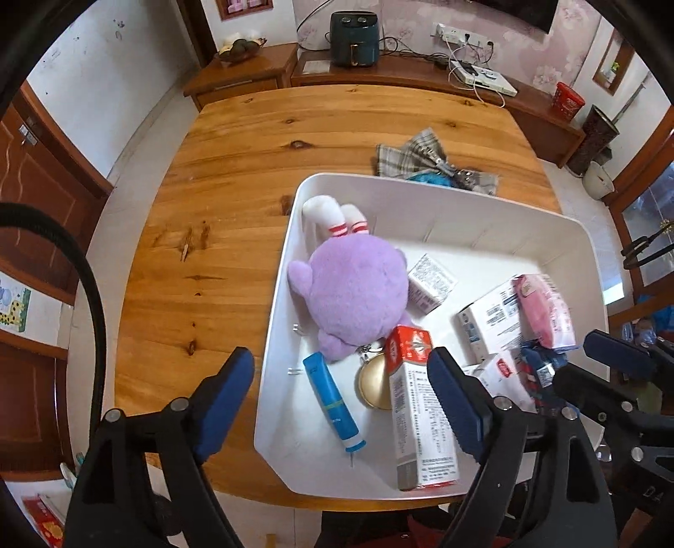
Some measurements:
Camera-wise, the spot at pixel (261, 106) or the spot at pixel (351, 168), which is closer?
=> The spot at pixel (351, 168).
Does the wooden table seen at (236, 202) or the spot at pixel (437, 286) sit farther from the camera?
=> The wooden table seen at (236, 202).
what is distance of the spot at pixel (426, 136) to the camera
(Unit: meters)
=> 0.286 metres.
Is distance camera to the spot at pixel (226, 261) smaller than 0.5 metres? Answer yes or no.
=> Yes.
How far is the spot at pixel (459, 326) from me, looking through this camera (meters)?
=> 0.228 metres.
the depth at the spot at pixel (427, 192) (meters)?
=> 0.202 metres.
